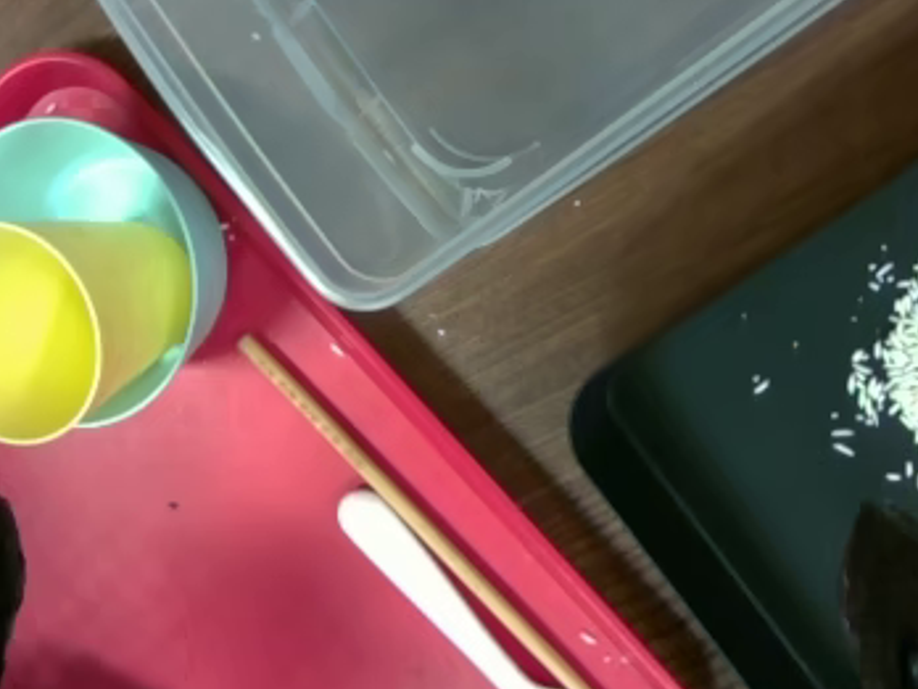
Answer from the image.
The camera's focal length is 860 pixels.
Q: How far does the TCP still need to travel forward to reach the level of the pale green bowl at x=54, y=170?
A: roughly 254 millimetres
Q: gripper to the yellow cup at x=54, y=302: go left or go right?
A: left
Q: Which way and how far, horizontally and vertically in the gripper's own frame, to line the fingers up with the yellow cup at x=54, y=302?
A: left 140 millimetres, then down 85 millimetres
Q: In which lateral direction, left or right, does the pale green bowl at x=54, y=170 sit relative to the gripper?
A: left
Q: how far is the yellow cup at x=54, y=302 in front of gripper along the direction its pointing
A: roughly 201 millimetres
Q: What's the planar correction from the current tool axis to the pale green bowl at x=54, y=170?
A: left 155 millimetres, then down 53 millimetres
